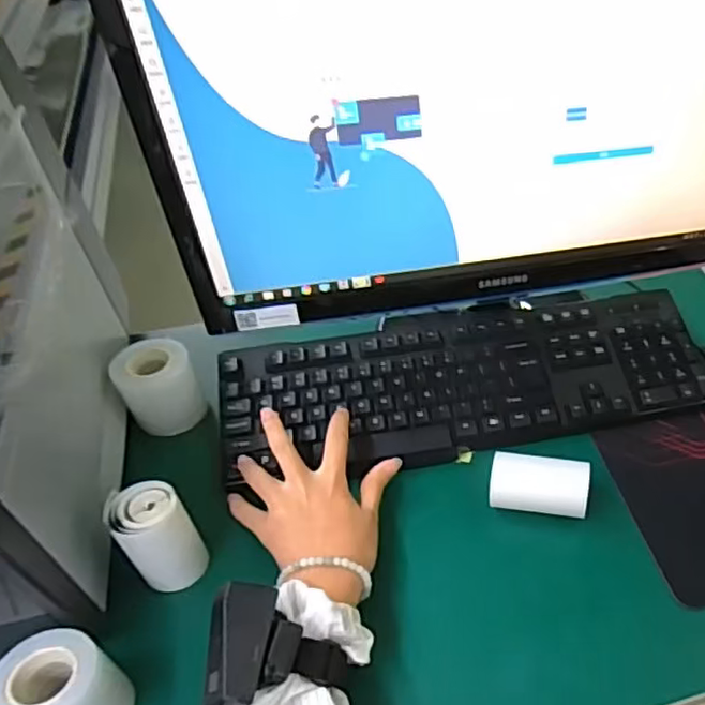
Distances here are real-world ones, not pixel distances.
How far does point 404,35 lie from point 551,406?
30.3cm

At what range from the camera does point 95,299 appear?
66.8cm

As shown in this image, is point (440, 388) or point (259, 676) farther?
point (440, 388)

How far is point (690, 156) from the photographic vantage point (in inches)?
21.45

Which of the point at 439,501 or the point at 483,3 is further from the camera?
the point at 439,501

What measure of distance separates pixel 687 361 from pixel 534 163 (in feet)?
0.742

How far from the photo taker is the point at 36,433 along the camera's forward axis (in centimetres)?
48.5

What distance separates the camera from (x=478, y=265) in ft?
1.955

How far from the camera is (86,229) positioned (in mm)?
693

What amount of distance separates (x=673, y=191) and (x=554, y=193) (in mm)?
108

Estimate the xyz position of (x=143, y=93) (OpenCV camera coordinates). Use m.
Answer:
(-0.130, -0.168, 0.516)

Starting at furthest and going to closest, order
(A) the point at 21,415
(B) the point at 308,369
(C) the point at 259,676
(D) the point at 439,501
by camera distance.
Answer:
(B) the point at 308,369, (D) the point at 439,501, (A) the point at 21,415, (C) the point at 259,676

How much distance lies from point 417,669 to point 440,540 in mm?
105

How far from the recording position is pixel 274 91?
510mm

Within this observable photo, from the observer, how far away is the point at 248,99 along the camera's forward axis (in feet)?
1.680

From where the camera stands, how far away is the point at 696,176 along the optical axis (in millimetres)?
555

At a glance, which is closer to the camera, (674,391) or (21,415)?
(21,415)

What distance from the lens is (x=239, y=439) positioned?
594 mm

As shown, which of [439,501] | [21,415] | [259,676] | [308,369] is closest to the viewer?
[259,676]

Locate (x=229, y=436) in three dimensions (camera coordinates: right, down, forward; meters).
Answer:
(-0.096, 0.075, 0.594)

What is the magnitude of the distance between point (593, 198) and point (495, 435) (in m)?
0.219

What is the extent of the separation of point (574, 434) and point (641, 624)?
7.16 inches

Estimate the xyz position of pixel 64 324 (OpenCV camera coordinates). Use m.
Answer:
(-0.209, -0.016, 0.579)
